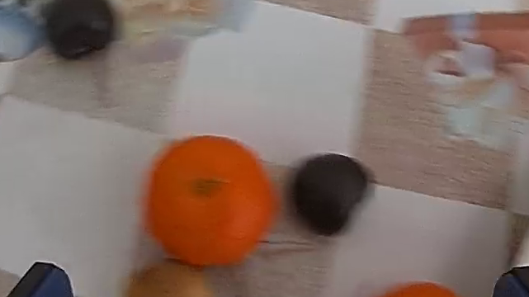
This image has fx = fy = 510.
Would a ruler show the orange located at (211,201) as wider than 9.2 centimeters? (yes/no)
no

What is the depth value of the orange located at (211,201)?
13.6 centimeters

